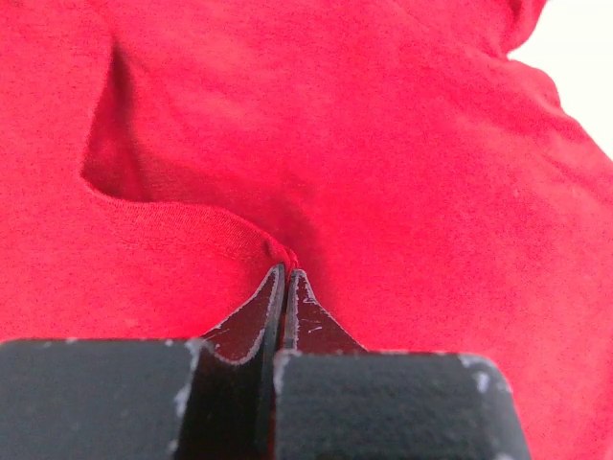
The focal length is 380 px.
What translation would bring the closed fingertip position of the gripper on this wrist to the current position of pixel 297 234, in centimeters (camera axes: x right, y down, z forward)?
(0.2, -1.7, 3.1)

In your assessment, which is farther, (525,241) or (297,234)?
(525,241)

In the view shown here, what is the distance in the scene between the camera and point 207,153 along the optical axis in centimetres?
16.0

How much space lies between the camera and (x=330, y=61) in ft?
0.552

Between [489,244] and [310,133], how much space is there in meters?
0.120

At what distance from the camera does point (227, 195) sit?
0.551ft

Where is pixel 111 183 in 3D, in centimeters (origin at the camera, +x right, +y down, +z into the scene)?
(-7.9, -2.0, 15.3)

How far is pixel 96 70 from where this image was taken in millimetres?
145

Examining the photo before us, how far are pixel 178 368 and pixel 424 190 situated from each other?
0.179 meters

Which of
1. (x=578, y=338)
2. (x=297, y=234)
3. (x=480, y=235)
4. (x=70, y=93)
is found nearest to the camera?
(x=70, y=93)

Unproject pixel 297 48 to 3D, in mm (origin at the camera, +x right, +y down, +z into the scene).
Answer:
(-3, -81, 164)

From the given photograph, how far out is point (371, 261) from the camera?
0.636ft

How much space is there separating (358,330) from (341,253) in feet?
0.143

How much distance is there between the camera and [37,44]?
14.0 centimetres

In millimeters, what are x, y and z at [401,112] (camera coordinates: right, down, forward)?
(47, -58, 182)

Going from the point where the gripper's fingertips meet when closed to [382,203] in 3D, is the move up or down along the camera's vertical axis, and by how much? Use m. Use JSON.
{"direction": "up", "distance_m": 0.032}

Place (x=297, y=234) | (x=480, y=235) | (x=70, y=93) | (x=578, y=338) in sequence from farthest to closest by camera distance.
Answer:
(x=578, y=338)
(x=480, y=235)
(x=297, y=234)
(x=70, y=93)

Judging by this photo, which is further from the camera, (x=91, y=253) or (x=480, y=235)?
(x=480, y=235)

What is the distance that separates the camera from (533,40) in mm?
199

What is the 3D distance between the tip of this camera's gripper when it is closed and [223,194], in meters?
0.050

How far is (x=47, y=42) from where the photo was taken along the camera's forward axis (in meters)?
0.141

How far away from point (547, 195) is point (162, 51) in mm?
211

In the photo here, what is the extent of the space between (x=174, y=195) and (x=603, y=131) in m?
0.247

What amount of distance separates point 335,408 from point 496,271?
21.3 cm

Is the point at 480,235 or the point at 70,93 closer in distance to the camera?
the point at 70,93

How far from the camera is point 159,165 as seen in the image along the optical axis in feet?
0.517

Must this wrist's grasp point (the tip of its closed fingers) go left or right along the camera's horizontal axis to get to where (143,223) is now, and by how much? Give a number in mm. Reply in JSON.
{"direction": "left", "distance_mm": 61}
